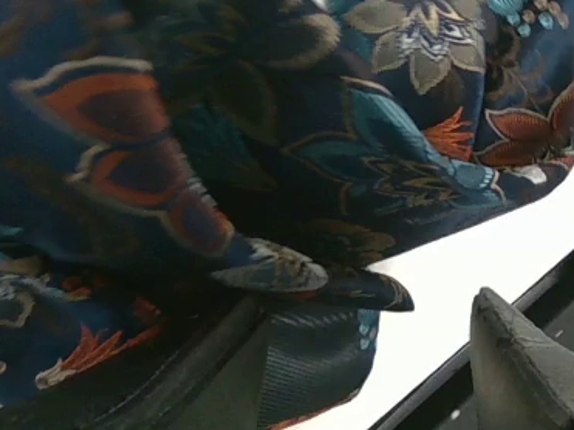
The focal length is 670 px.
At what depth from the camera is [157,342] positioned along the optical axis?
0.361 ft

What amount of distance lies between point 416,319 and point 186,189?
118 mm

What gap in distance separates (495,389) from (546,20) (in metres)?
0.094

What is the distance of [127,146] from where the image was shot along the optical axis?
94 mm

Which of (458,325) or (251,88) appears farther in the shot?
(458,325)

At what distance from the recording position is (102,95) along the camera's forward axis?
0.090 m

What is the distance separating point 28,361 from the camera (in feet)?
0.383

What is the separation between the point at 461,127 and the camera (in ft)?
0.482

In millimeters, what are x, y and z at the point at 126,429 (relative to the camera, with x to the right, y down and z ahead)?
(-17, 24, 77)

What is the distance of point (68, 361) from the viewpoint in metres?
0.118

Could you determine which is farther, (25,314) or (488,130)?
(488,130)

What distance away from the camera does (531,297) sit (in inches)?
9.58

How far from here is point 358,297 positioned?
0.136m

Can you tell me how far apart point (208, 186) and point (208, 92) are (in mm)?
21

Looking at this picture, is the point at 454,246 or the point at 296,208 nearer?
the point at 296,208

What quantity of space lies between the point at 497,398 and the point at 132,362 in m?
0.055

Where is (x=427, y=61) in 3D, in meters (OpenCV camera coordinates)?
(0.031, -0.033, 0.142)

